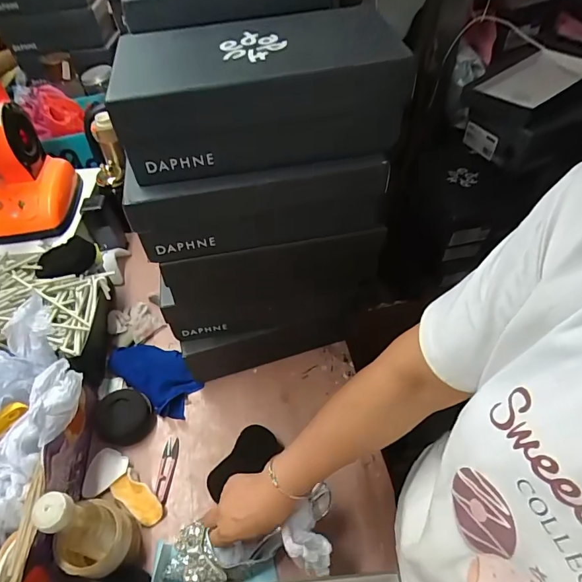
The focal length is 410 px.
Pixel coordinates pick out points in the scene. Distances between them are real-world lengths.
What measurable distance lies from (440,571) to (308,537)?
8.24 inches

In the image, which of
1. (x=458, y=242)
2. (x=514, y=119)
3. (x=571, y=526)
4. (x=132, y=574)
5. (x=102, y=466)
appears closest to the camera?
(x=571, y=526)

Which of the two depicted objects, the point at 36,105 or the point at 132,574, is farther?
the point at 36,105

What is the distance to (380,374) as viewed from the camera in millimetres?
408

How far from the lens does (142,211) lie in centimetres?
44.9

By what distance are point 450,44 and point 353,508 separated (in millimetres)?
1155

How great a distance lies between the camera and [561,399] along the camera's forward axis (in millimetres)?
226

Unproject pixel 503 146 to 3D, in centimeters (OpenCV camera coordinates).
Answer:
(47.1, -31.6, 98.4)

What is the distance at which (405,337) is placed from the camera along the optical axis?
0.409 metres

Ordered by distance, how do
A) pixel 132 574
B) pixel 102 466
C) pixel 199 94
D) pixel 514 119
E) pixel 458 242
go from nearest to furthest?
pixel 199 94, pixel 132 574, pixel 102 466, pixel 514 119, pixel 458 242

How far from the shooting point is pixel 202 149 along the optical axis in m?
0.438

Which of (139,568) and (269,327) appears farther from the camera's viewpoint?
(269,327)

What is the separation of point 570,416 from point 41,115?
1.199 meters

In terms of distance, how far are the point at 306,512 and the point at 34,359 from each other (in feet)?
1.401

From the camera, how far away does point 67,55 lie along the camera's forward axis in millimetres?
1070

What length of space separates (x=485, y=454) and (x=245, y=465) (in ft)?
1.371

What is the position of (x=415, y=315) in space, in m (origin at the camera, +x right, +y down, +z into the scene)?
(0.356, 0.077, 1.210)

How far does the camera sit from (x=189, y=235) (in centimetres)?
48.8

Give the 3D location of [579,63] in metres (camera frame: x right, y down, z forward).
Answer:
(0.716, -0.560, 1.134)

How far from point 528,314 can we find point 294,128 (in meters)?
0.299

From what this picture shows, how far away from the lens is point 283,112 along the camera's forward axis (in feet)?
1.414

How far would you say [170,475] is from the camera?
23.75 inches

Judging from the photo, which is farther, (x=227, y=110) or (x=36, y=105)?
(x=36, y=105)
